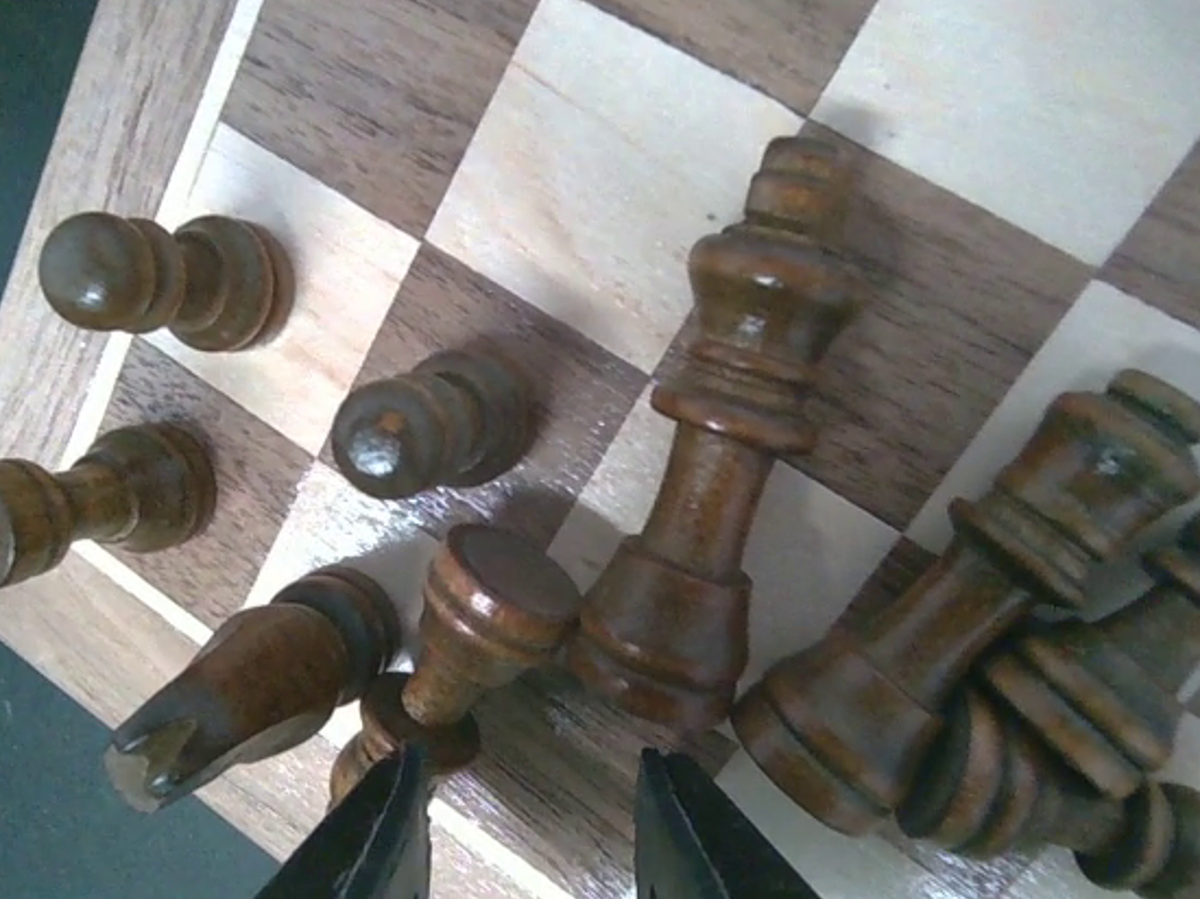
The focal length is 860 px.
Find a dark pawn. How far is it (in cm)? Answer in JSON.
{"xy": [212, 282], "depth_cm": 9.3}
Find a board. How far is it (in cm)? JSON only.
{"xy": [478, 156], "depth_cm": 9.4}
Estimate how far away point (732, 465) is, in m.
0.080
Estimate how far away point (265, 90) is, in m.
0.101
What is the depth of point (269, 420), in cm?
10.8
